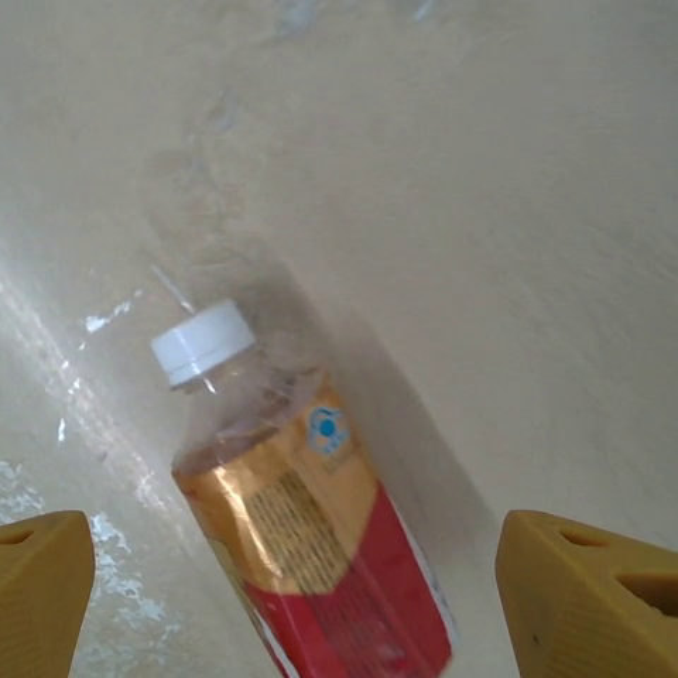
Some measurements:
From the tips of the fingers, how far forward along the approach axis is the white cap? 3.2 in
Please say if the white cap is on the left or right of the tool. left
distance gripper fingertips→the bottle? 2.5 in
